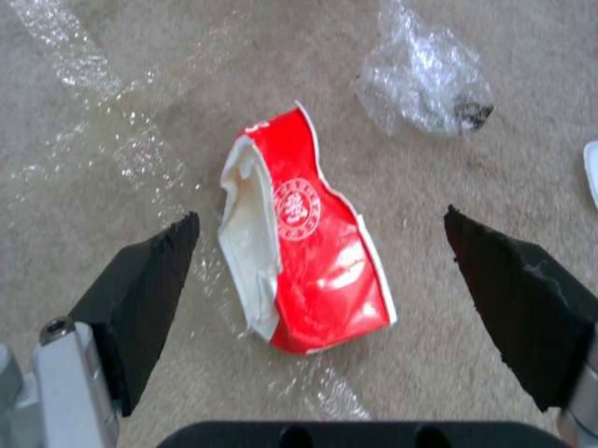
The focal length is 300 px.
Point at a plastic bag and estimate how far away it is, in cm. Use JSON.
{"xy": [422, 78], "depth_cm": 27.3}
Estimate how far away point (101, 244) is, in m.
0.23
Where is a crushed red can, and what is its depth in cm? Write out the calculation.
Location: (302, 257)
Edge pixels: (225, 257), (355, 210)
Apparent span = √((355 - 225)² + (257 - 210)²) = 138 px
Real span ≈ 10.3 cm
Distance = focal length × real span / apparent span = 300 × 10.3 / 138 = 22.4 cm
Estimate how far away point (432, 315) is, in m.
0.25
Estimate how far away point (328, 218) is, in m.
0.22
